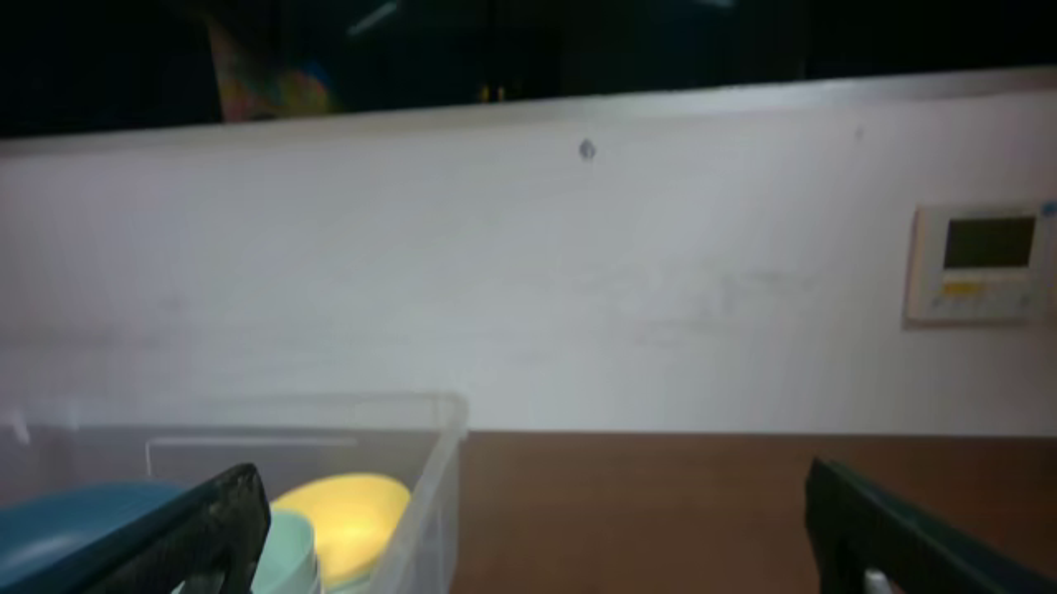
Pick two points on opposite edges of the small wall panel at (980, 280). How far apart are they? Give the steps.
True size ≈ 12.5 cm
Edge pixels: (979, 205), (982, 322)
Apparent size = sqrt((982 - 979)^2 + (322 - 205)^2) = 117 px
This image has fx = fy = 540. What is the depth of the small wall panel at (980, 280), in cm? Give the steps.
Depth = focal length * true size / apparent size = 540 * 12.5 / 117 = 57.7 cm
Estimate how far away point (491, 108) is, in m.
0.588
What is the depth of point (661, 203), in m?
0.586
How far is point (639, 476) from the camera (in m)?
0.546
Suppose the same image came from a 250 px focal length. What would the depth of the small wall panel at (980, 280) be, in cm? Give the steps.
Depth = focal length * true size / apparent size = 250 * 12.5 / 117 = 26.7 cm
